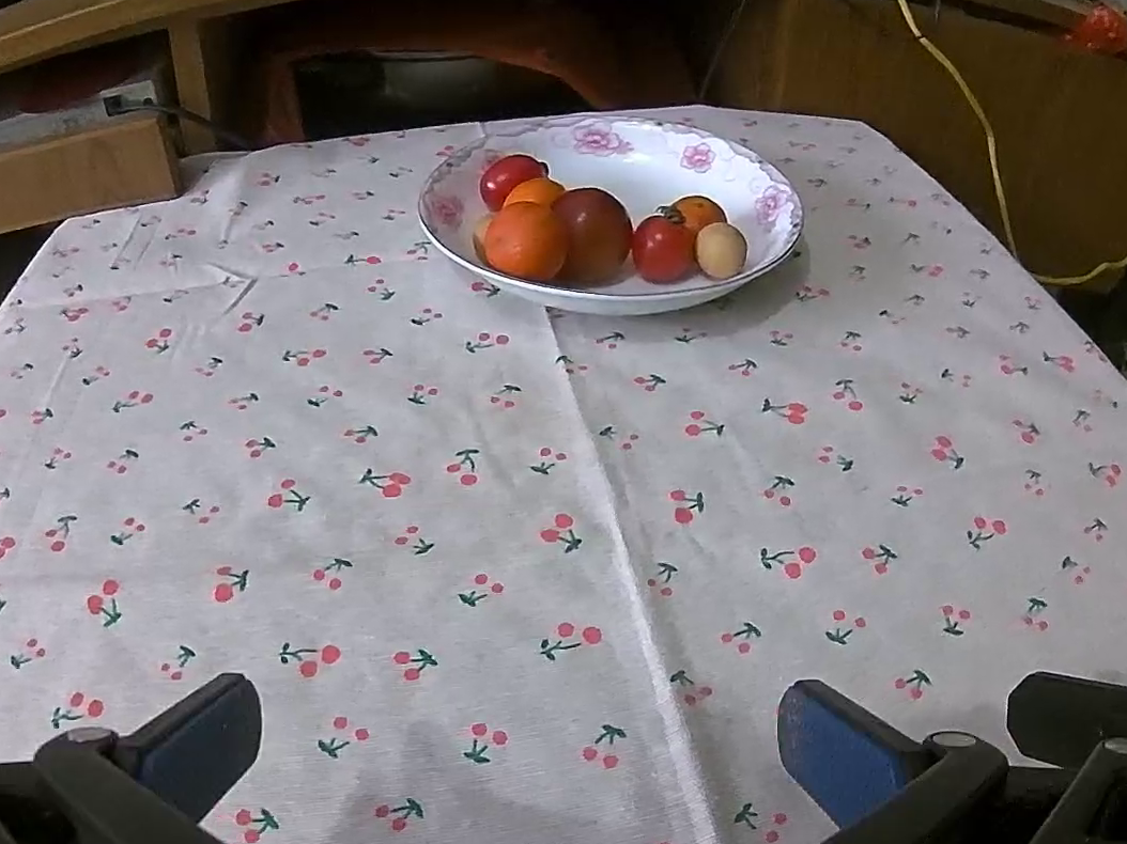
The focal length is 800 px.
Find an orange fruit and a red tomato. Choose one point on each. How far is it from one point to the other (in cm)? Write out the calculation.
Orange fruit: at (526, 237), depth ≈ 31.4 cm
Red tomato: at (514, 169), depth ≈ 37.9 cm
Offset in the image plane ≈ 6.0 cm
Depth offset = 37.9 − 31.4 = 6.5 cm
Distance = √(offset in the image plane² + depth offset²) = √(6.0² + 6.5²) = 8.8 cm
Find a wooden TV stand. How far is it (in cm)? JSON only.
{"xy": [1085, 126], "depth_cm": 50.6}
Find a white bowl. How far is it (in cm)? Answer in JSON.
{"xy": [651, 165], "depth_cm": 41.5}
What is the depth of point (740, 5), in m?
0.531
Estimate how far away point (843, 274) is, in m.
0.369
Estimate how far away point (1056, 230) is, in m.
0.572
